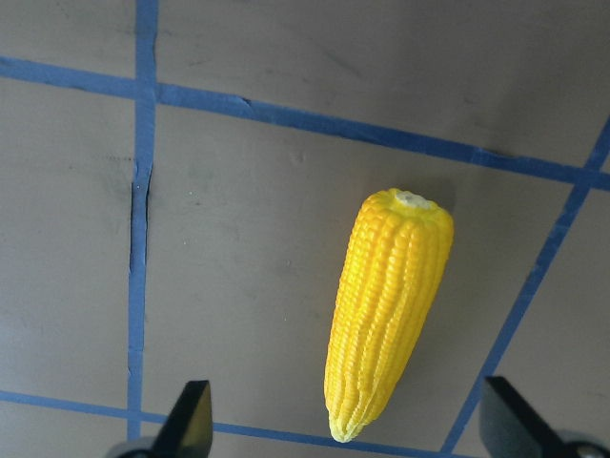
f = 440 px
In the gripper's own coordinates, how far up or down is the corn at (401, 239) from its approach axis (inches)? No need to be exact. Format: JSON Positive means up. Answer: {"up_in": 2}
Tell me whether the jaws would still fall short of the corn at (401, 239) once pushed 1 inch along their axis. Format: JSON Answer: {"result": true}
I need to center on the corn at (401, 239). Shift left or right? Format: JSON Answer: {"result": "right"}
